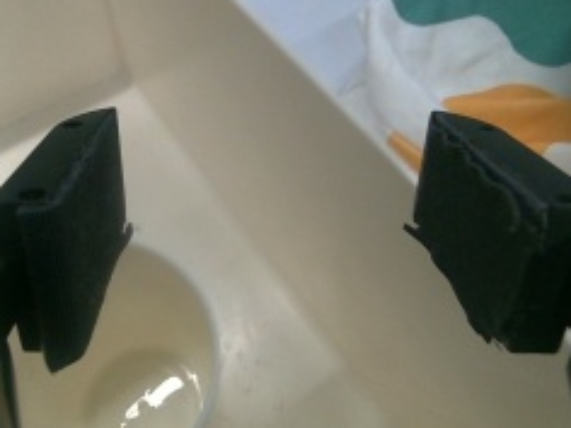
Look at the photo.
**Question:** The point at 562,267 closer than the small white bowl located at 148,373? Answer yes or no.
**Answer:** Yes

**Question:** Of the point at 1,274 and the point at 153,385, which sits deeper in the scene?
**Answer:** The point at 153,385

**Question:** Of the point at 32,18 and the point at 39,182, which has the smaller depth?
**Answer:** The point at 39,182

**Question:** Find the distance between the point at 475,218 and the camera.
**Answer:** 9.2 cm

